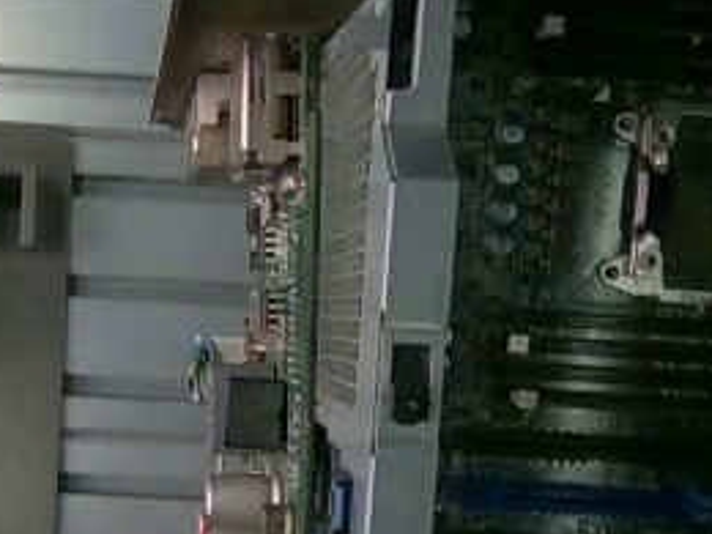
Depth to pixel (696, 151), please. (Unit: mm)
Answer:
Around 443 mm
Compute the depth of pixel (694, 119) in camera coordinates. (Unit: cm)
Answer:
Around 44.3 cm
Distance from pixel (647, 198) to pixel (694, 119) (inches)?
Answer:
Around 1.4 in
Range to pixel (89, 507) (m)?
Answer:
Around 0.417 m
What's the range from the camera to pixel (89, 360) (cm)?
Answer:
Around 41.9 cm
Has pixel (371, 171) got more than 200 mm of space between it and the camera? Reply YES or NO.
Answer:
YES
